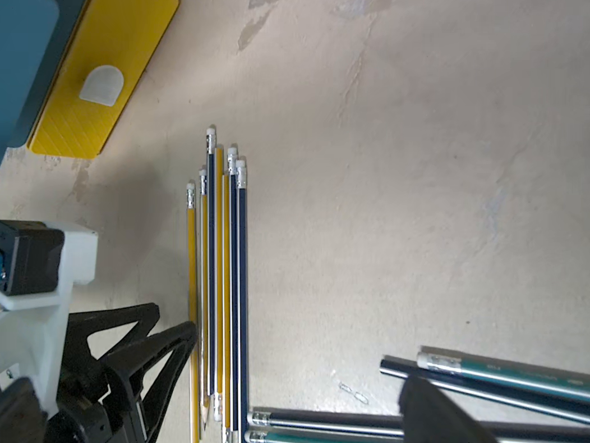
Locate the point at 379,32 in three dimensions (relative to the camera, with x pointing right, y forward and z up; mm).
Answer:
(47, 226, 103)

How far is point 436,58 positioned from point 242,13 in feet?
0.476

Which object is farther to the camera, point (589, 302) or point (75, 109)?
point (75, 109)

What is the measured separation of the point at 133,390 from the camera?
0.700ft

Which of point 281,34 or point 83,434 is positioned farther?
point 281,34

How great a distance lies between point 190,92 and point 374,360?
8.98 inches

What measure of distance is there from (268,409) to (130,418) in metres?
0.096

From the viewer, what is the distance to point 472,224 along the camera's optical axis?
20.7 centimetres

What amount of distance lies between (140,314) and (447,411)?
24.4 centimetres

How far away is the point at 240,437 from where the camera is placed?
278 mm

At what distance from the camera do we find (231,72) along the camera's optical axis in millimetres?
280

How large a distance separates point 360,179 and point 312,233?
0.044 metres

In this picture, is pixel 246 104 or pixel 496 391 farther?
pixel 246 104

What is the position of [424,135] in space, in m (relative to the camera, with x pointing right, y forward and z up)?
(0.066, 0.216, 0.044)

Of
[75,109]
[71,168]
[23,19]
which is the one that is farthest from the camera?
[71,168]

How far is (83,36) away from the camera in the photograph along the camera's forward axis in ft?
0.871

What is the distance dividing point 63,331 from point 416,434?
173mm

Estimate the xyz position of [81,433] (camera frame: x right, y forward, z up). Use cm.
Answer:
(-11.2, 18.7, -10.2)

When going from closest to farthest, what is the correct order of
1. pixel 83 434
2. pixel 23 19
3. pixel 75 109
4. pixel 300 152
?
pixel 23 19 → pixel 83 434 → pixel 300 152 → pixel 75 109

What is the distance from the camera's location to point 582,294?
0.617 ft

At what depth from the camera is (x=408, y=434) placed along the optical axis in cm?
10.5

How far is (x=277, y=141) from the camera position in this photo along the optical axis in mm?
261

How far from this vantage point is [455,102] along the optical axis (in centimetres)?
20.8
